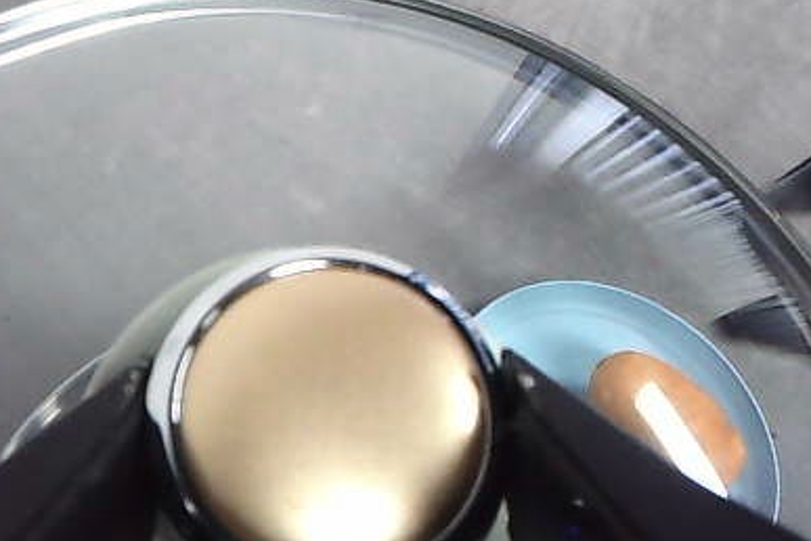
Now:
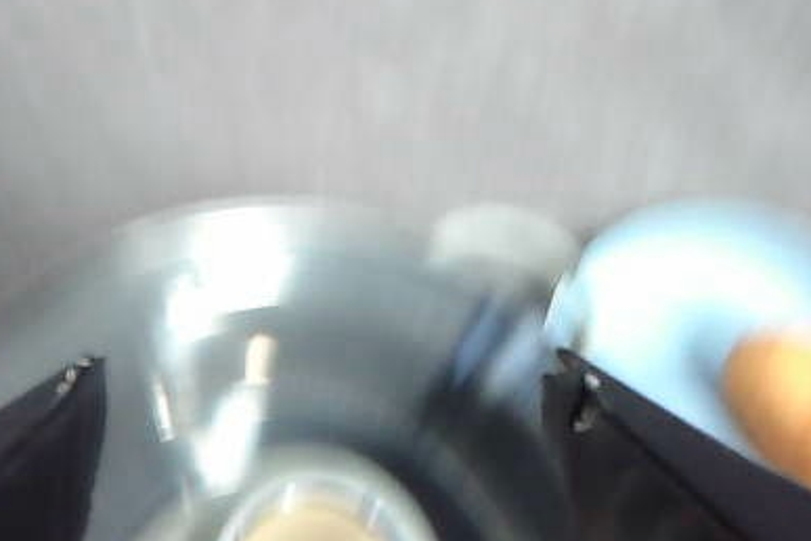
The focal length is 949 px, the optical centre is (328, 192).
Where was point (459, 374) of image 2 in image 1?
hidden
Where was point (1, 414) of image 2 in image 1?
on the gripper
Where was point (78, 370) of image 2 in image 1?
on the gripper
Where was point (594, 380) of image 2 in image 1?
on the gripper
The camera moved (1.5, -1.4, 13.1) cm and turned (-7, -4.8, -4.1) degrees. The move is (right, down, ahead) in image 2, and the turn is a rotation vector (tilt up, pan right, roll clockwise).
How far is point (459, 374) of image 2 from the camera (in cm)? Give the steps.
Same point in image 1: hidden, so can't triangulate
Depth by eye ≈ 31.8 cm
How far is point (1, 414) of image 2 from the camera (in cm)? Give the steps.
Same point in image 1: it moves with the camera, so can't triangulate
Depth by eye ≈ 11.0 cm
